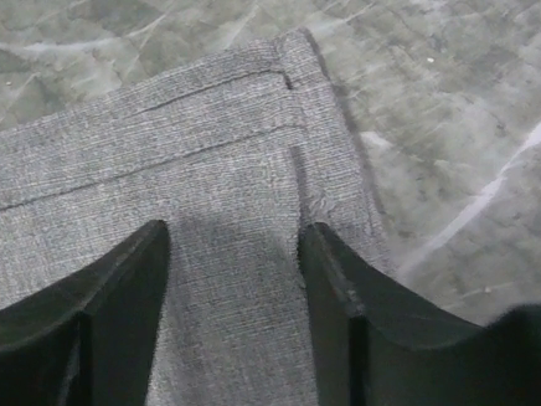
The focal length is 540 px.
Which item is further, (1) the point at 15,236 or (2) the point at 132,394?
(1) the point at 15,236

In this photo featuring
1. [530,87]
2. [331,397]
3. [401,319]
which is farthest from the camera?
[530,87]

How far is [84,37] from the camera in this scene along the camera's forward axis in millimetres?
167

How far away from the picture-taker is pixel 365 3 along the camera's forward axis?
0.160 meters

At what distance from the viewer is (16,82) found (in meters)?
0.168

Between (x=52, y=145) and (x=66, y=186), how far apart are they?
14 millimetres

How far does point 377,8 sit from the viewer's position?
0.525 ft

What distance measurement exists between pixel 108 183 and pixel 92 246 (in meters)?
0.019

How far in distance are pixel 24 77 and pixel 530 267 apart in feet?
0.536

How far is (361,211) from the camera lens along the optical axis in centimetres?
15.5

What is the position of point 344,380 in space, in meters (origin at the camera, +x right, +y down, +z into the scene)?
(0.012, 0.028, 0.089)

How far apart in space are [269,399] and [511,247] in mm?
81

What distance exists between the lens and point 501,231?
0.155 metres

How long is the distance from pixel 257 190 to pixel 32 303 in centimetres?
7.9

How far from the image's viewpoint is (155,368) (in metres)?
0.158

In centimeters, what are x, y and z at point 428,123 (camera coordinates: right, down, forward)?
(4.6, -2.3, 15.8)

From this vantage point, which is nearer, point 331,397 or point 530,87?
point 331,397

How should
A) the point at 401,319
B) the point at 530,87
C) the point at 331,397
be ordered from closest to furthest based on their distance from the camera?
the point at 401,319, the point at 331,397, the point at 530,87

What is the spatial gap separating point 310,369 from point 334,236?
0.046m

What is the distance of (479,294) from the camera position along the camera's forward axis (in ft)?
0.507

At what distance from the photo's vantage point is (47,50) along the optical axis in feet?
0.551

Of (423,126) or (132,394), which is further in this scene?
(423,126)

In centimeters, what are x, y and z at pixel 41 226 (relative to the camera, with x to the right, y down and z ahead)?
(-7.0, 0.7, 16.3)
